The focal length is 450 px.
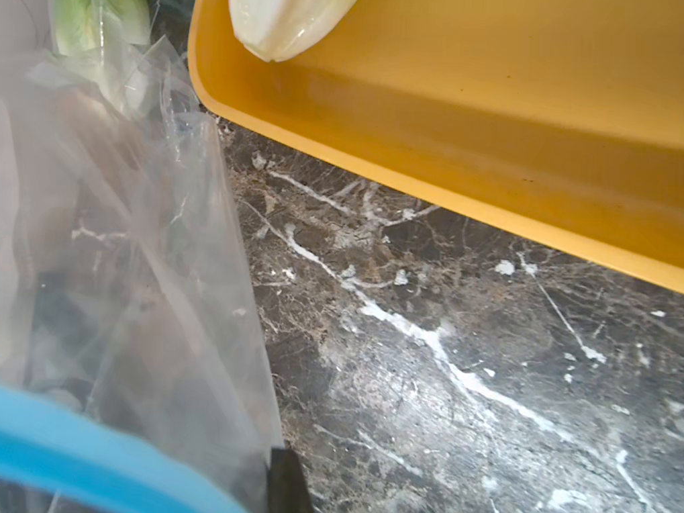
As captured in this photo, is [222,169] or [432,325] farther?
[222,169]

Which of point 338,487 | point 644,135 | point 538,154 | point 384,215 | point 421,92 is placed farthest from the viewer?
point 338,487

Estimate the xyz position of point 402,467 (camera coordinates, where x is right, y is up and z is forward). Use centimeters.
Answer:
(3.6, -12.7, 31.8)

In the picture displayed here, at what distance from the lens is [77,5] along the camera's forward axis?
363mm

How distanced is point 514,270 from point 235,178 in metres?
0.228

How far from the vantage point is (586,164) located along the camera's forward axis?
250 mm

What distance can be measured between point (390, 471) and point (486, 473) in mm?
63

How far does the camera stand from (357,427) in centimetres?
33.4

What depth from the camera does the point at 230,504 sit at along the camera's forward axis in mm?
77

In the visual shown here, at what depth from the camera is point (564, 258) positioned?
26.3 cm

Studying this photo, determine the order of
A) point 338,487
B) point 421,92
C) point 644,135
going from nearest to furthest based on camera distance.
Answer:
point 644,135 → point 421,92 → point 338,487

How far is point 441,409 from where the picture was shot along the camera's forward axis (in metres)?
0.302

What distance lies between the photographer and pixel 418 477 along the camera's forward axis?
1.026 feet

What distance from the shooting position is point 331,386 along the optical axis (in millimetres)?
343

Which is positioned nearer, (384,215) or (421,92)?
(421,92)

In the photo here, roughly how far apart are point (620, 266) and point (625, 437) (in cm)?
11.1

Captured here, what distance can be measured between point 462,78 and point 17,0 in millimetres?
525

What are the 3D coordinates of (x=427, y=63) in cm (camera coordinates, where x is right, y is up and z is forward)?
(5.1, 11.3, 28.6)

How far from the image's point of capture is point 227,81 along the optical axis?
31.4 centimetres

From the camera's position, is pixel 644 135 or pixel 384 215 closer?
pixel 644 135

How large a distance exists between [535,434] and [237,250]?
24.4cm

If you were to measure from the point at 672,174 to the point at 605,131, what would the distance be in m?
0.033

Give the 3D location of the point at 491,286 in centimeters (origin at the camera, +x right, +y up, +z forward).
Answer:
(8.3, -1.5, 28.3)
